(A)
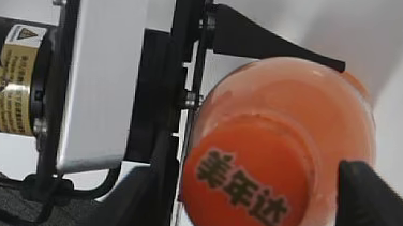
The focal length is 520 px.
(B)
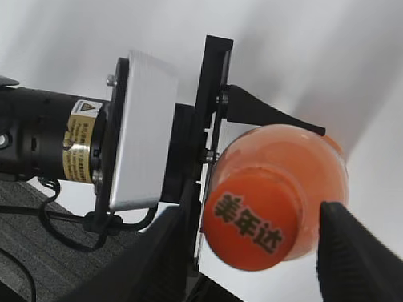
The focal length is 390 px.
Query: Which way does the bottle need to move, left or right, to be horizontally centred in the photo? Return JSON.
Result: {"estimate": "left"}
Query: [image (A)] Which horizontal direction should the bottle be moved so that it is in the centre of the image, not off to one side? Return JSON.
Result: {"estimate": "left"}
